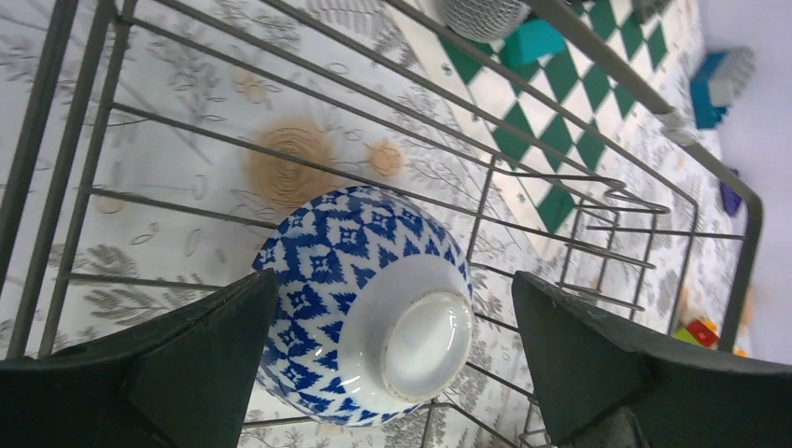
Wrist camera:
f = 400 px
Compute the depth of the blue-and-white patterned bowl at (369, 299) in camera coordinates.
It's roughly 13.8 cm from the lens.
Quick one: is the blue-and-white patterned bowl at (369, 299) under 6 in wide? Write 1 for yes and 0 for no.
1
